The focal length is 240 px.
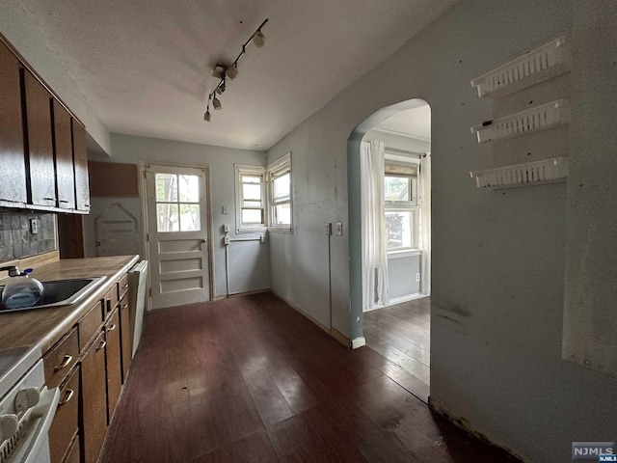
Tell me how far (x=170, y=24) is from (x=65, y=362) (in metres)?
1.81

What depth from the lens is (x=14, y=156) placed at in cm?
113

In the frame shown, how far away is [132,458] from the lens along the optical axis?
1258 mm

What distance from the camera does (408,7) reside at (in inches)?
53.2

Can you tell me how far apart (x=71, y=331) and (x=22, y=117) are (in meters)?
1.12

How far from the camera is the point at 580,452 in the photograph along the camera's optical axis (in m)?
1.00

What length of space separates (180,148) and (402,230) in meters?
3.46

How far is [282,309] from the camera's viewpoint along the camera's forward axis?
338 cm

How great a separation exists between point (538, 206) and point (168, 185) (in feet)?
12.6

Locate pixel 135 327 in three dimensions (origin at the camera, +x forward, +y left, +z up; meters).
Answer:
(2.17, 1.56, -0.86)

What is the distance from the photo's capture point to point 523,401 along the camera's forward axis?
1.16 metres

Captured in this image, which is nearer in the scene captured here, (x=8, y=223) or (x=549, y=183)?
(x=549, y=183)

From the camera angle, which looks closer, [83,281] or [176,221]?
[83,281]

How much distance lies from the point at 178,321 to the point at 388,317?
259 cm

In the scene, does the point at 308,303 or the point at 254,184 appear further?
the point at 254,184

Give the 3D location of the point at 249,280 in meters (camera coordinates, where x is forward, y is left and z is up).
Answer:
(4.00, 0.98, -0.81)

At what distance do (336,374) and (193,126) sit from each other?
311cm

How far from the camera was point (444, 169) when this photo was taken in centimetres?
145

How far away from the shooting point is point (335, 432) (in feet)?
4.57

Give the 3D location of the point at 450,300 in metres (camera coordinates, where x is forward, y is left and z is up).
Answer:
(1.46, -0.86, -0.42)

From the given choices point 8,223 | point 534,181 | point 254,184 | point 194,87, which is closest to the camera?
point 534,181

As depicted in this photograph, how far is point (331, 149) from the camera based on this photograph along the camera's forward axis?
243 centimetres

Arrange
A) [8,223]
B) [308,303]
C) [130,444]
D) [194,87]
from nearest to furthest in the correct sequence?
[130,444] < [8,223] < [194,87] < [308,303]
